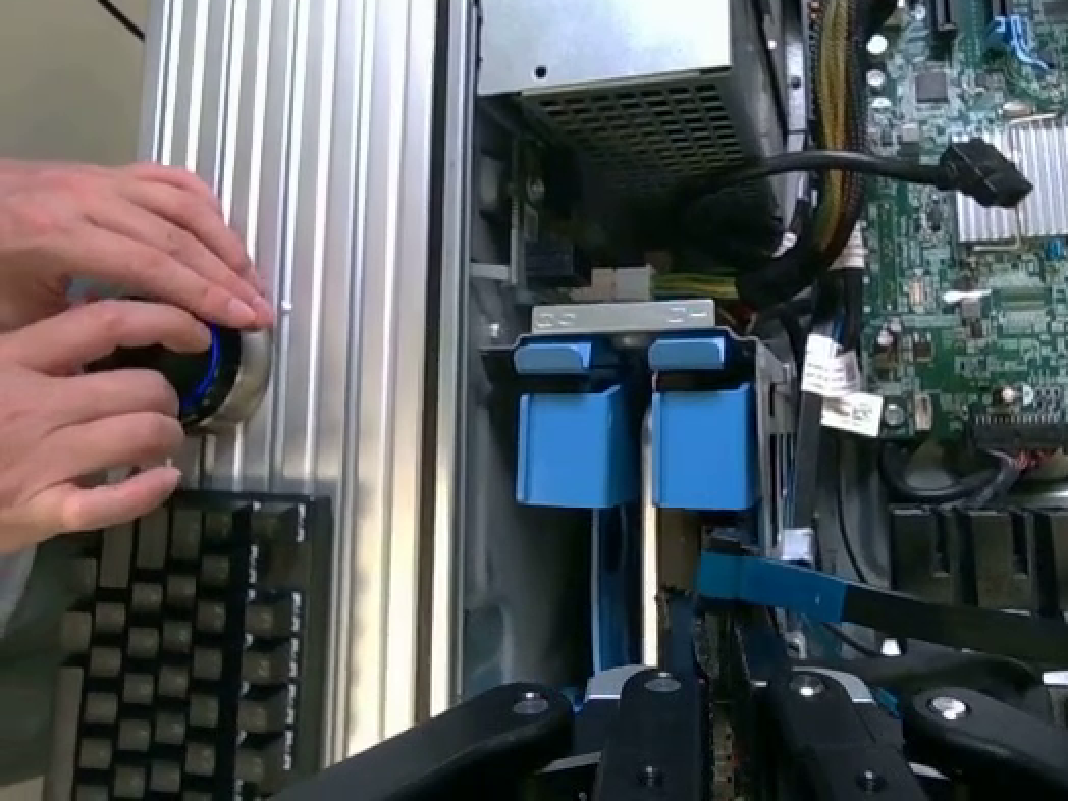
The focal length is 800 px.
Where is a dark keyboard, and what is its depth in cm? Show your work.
Pixel: (192, 673)
Endpoints: (64, 642), (324, 656)
Size in the image = √((324 − 64)² + (656 − 642)²) = 260 px
True size ≈ 12.2 cm
Depth = focal length × true size / size in the image = 800 × 12.2 / 260 = 37.5 cm
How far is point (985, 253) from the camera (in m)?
0.30
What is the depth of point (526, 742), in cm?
9.8
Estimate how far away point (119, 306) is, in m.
0.33
